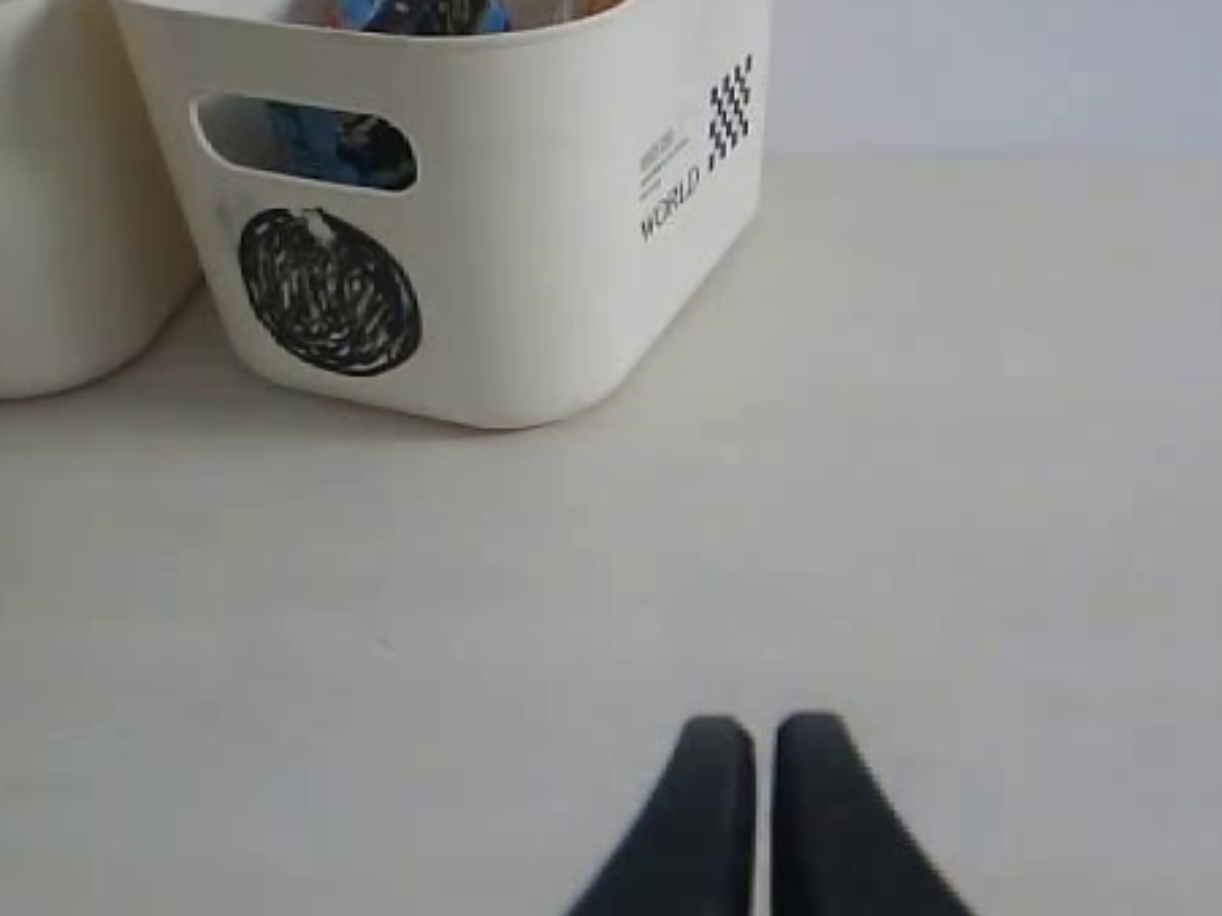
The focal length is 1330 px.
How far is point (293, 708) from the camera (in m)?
0.363
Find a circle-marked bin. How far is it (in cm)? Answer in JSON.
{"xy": [494, 296], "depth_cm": 42.9}
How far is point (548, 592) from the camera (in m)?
0.401
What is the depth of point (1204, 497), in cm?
44.0
